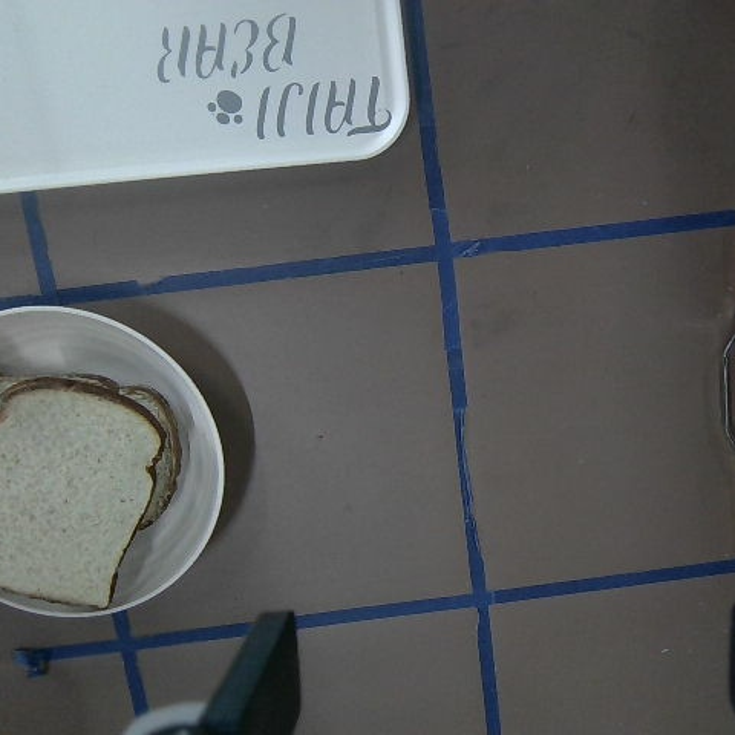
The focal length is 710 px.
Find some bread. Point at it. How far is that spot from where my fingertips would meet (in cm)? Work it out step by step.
Where the fingertips would meet: pixel (508, 624), depth ≈ 16.0 cm
Bread: pixel (60, 466), depth ≈ 41.6 cm
Ahead = object depth - fingertip depth = 41.6 - 16.0 = 25.6 cm
Right of the fingertips ≈ -24.3 cm
Down from the fingertips ≈ 0.0 cm
Total distance = sqrt(ahead^2 + right^2 + down^2) = sqrt(25.6^2 + (-24.3)^2 + 0.0^2) = 35.3 cm
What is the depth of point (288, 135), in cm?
42.6
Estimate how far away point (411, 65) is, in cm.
42.4
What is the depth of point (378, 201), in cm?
43.8
